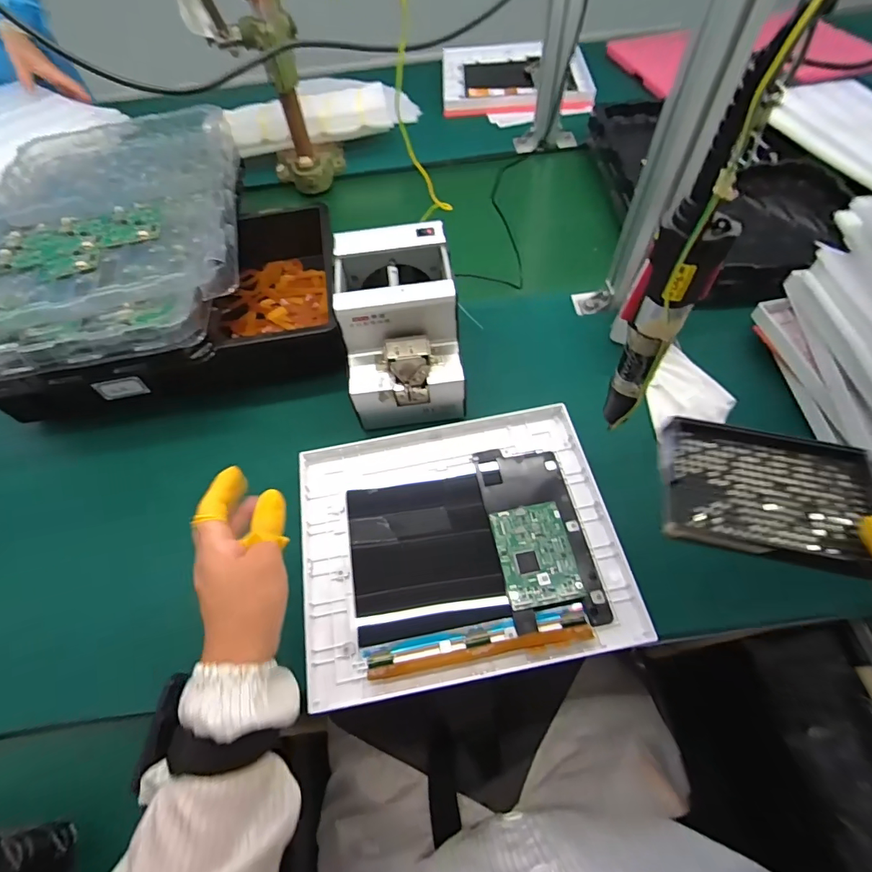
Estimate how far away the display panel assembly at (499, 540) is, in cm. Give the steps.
Endpoints: (306, 686), (649, 612)
Real size ≈ 35.3 cm
Size in pixels = √((649 - 306)² + (686 - 612)²) = 351 px
Focal length ≈ 450 px
Distance = focal length · real size / size in pixels = 450 · 35.3 / 351 = 45.3 cm
